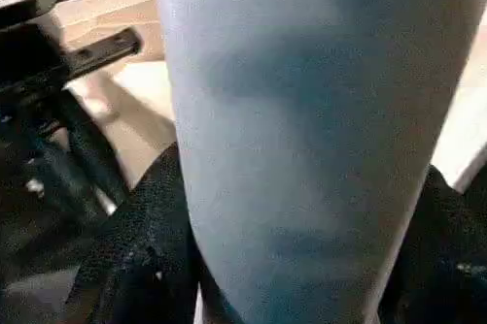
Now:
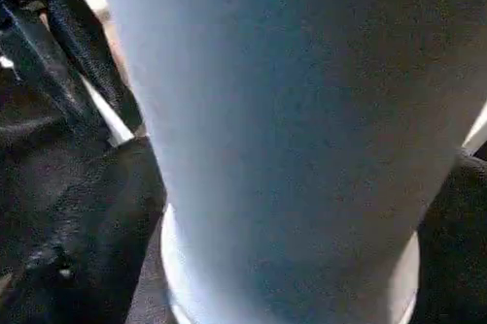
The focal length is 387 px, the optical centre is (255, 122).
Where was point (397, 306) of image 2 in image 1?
out of view
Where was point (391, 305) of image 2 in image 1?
out of view
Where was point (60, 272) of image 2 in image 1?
on the gripper
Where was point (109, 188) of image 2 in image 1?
on the gripper
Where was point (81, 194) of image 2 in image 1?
on the gripper
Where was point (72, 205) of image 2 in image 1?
on the gripper
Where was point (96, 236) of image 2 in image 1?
on the gripper
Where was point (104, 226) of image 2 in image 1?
on the gripper
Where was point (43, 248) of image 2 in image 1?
on the gripper
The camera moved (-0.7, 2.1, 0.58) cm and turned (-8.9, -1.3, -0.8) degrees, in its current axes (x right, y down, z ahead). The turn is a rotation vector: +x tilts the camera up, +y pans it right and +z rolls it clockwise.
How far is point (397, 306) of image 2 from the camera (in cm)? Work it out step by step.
Match in image 1: out of view, so can't triangulate
Depth by eye ≈ 7.2 cm
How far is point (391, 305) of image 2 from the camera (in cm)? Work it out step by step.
Match in image 1: out of view, so can't triangulate
Depth by eye ≈ 7.2 cm
